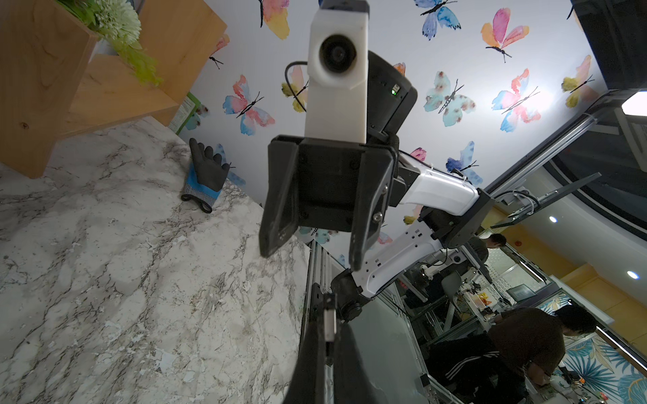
### Give me the range from the camera to the wireless mouse receiver @ (329, 316). I need it in mm.
70

### Which one is less deep in the scene, the spot at (208, 112) or the spot at (339, 146)?
spot at (339, 146)

### Could you estimate how far the spot at (591, 47) is from the camera in mm?
615

### Checking: how far is the spot at (287, 149) from my camera right now in mm?
137

### How far away from the viewer does the spot at (137, 247) sit in mm?
366

### Which of the two, the spot at (77, 41) or the spot at (150, 303), is further from the camera?
spot at (150, 303)

